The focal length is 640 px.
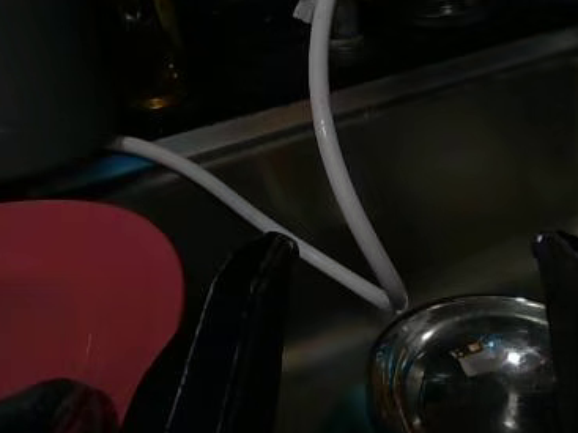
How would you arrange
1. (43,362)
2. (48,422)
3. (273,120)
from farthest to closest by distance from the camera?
(273,120) > (43,362) > (48,422)

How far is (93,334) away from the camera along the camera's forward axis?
0.230 meters

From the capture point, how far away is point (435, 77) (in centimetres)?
46.7

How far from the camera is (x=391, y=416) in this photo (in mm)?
374

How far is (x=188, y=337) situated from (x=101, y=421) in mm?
106

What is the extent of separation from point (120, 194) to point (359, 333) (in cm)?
19.8

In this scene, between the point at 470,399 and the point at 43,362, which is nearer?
the point at 43,362

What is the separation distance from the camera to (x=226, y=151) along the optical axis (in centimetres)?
43.4

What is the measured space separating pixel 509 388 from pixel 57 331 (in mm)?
281

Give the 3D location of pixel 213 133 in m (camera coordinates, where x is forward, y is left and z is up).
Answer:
(0.437, 0.050, 0.057)

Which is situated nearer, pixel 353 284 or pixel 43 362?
pixel 43 362

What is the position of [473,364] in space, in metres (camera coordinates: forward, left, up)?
(0.407, -0.118, -0.095)

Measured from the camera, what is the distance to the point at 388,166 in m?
0.462

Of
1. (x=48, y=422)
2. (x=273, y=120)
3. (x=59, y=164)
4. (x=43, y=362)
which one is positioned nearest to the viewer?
(x=48, y=422)

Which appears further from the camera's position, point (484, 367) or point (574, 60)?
point (574, 60)

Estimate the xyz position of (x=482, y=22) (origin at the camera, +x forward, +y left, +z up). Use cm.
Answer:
(50.8, -15.9, 16.0)

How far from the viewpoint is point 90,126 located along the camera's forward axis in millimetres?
390

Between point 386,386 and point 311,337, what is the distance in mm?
99

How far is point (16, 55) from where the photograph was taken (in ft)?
1.152

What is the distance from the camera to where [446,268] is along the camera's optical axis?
501mm

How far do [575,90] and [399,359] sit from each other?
0.869 ft

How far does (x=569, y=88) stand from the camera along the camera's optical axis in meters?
0.490

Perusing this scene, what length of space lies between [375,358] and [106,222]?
206mm
